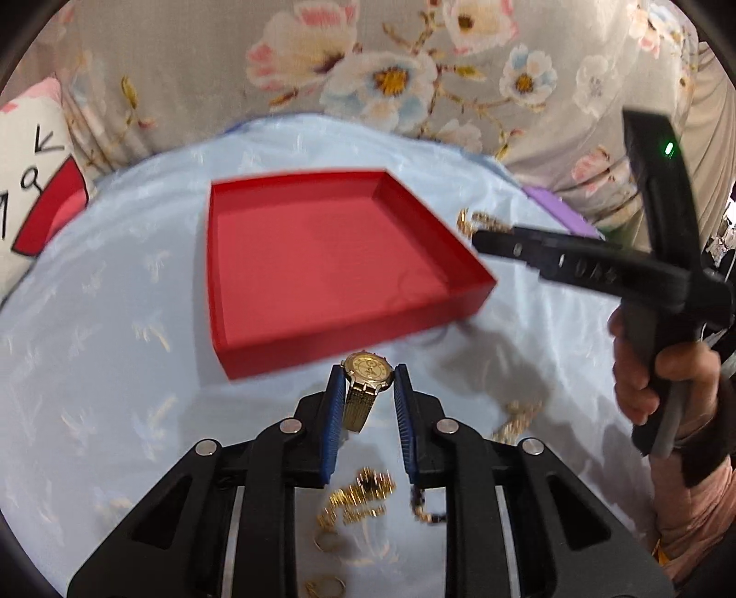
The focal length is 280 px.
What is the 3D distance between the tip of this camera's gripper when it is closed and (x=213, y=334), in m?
0.103

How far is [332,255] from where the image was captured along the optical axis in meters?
0.301

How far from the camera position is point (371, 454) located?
6.73 inches

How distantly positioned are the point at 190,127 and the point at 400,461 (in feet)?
1.894

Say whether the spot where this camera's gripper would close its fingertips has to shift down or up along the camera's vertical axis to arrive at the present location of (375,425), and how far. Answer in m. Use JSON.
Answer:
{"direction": "down", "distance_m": 0.055}

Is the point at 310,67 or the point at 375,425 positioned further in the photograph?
the point at 310,67

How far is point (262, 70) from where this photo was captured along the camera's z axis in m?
0.330

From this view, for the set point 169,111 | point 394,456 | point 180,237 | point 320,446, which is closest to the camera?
point 320,446

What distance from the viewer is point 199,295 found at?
0.760 feet

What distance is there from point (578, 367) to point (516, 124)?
57.4 cm

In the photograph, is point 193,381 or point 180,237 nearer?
point 193,381

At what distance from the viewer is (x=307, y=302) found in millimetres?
252

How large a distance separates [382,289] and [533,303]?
0.198m

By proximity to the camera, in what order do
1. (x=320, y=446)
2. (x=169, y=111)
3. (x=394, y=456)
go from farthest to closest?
(x=169, y=111) > (x=394, y=456) > (x=320, y=446)

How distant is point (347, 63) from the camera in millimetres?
362

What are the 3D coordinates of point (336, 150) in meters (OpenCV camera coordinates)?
(-0.054, -0.246, 0.422)

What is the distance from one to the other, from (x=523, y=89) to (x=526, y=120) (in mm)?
91

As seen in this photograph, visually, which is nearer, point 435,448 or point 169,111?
point 435,448

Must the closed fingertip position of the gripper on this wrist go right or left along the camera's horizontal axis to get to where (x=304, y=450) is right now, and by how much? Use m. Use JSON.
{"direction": "left", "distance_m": 0.017}

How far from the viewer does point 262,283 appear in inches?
10.10

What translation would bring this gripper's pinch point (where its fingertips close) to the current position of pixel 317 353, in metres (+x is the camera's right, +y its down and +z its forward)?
(-0.038, 0.006, 0.075)

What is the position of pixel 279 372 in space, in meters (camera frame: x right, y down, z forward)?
(-0.067, 0.055, 0.200)

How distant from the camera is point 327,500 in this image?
0.144m

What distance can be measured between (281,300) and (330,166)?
10.29 inches

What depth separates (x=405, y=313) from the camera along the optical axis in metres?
0.211

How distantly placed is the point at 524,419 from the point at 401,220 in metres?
0.285

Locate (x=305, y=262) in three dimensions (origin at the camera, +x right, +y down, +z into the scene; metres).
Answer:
(-0.065, -0.037, 0.286)
